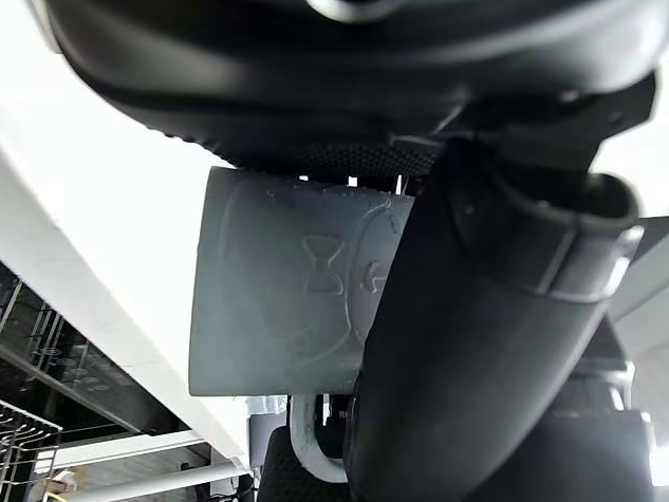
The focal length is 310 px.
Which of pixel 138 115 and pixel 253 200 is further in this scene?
pixel 253 200

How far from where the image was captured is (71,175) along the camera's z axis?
17.2 centimetres

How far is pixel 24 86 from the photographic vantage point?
5.62 inches

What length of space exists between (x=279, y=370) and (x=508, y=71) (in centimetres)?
7.3

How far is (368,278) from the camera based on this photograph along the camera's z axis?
7.8 centimetres

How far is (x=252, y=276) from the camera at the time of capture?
7.6 cm

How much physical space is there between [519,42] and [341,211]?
0.158ft

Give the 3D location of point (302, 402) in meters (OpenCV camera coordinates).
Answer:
(-0.009, 0.043, 0.088)

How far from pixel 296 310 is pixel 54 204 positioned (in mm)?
150

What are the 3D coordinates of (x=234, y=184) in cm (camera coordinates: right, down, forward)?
(-2.3, -1.6, 7.6)

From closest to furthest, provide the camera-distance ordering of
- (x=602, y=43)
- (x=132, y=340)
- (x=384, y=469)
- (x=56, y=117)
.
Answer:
(x=602, y=43) < (x=384, y=469) < (x=56, y=117) < (x=132, y=340)

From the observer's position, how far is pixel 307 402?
8.8 centimetres

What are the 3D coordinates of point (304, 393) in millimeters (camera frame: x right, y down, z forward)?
(-7, 36, 79)

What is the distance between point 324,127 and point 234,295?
4.5 centimetres

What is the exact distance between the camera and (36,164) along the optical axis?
0.15 meters

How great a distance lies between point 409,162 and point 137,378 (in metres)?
0.33

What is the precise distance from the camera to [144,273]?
0.25 metres

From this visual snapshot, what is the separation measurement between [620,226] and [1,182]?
0.666 ft

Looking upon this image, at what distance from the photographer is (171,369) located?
11.73 inches

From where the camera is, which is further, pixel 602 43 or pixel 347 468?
pixel 347 468

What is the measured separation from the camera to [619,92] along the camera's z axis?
0.04 metres

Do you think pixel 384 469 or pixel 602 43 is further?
pixel 384 469

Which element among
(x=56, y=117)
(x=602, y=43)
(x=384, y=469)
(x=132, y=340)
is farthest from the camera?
(x=132, y=340)
